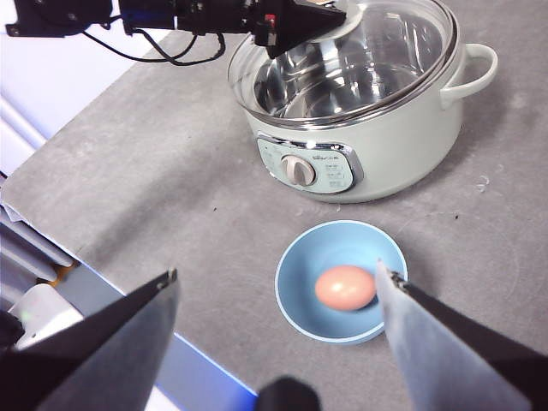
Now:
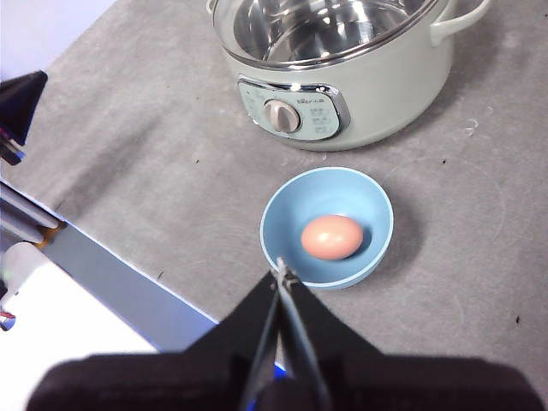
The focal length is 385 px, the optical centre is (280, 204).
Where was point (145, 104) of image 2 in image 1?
[167, 152]
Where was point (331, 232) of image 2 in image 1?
[346, 282]
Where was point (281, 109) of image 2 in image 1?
[297, 164]
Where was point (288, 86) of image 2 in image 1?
[304, 144]
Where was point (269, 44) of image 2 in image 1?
[286, 101]
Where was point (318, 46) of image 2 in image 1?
[333, 103]
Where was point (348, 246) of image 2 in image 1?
[363, 296]
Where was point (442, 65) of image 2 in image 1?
[452, 125]
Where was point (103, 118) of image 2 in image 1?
[126, 165]
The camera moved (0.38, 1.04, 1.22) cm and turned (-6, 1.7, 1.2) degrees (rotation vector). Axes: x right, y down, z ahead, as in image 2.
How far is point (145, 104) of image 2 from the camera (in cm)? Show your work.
In image 1: (167, 152)
Lens distortion: small
Corrected for the turn = (167, 152) rotated by (6, -1.7, -1.2) degrees = (151, 112)
Shift in y = 112 - 104 = 8 px, too small to triangulate
Estimated depth: about 61.3 cm
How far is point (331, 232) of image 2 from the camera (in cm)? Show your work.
In image 1: (346, 282)
Lens distortion: small
Corrected for the turn = (346, 282) rotated by (6, -1.7, -1.2) degrees = (335, 239)
Shift in y = 239 - 232 = 7 px, too small to triangulate
Estimated depth: about 34.9 cm
